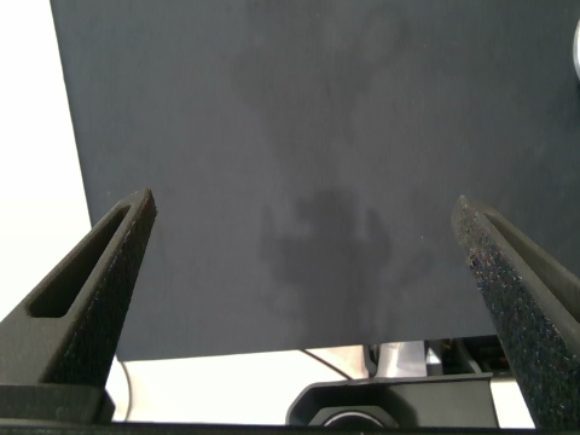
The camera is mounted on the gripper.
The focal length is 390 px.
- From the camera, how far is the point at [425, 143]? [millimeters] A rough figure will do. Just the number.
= 393
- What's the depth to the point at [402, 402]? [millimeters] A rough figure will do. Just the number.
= 442
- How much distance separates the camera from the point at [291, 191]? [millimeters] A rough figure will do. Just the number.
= 410
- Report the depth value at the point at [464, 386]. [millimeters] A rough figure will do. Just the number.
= 437
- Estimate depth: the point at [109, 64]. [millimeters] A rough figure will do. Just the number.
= 413
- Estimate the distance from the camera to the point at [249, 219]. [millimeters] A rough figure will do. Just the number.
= 417
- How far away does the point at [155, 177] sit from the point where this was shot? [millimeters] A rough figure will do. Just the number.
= 421
